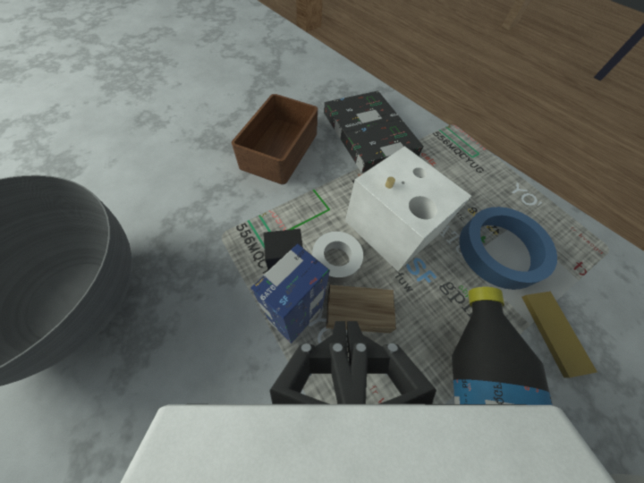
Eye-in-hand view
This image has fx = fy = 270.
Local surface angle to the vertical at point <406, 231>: 1 degree
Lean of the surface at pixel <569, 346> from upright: 90 degrees
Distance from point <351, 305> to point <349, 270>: 4.1 centimeters
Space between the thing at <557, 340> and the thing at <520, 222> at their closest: 0.9 centimeters
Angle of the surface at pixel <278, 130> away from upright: 90 degrees
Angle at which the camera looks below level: 61 degrees
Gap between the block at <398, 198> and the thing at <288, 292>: 9.9 centimeters
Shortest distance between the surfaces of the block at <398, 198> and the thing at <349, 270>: 1.8 centimeters
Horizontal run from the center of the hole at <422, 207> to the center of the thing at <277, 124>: 22.5 centimeters
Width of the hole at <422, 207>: 2.9 centimeters
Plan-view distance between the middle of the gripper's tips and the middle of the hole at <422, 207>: 15.7 centimeters
